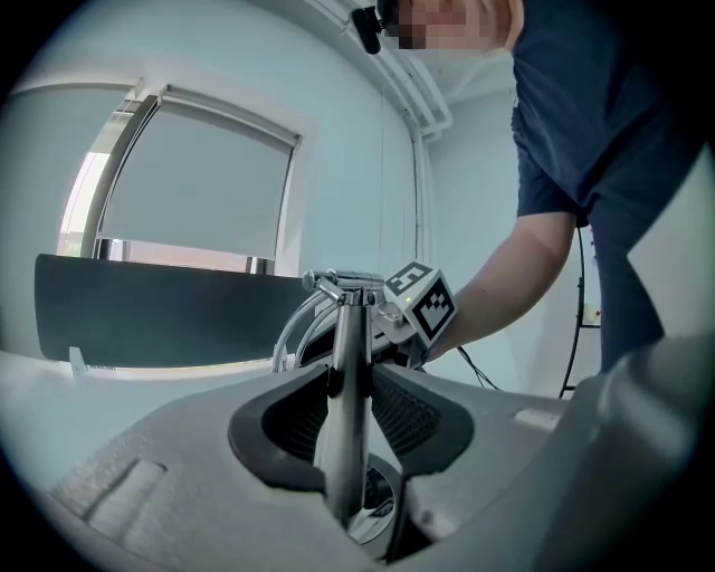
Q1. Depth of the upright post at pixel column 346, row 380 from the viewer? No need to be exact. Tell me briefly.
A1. 10 centimeters.

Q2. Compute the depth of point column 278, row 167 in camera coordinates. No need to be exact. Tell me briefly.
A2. Depth: 69 centimeters.

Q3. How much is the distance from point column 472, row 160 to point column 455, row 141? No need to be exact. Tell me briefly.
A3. Roughly 34 centimeters.

